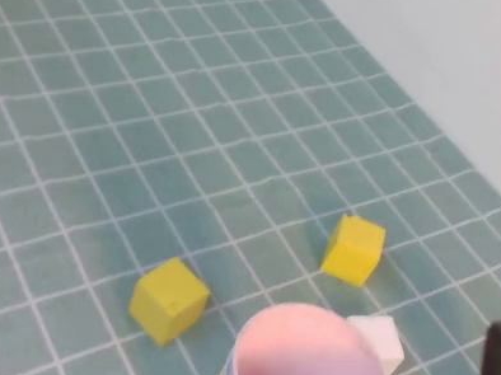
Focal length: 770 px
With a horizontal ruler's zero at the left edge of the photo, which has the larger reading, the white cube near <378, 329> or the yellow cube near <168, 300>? the white cube
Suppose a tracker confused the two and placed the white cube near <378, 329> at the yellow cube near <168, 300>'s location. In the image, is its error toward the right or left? left
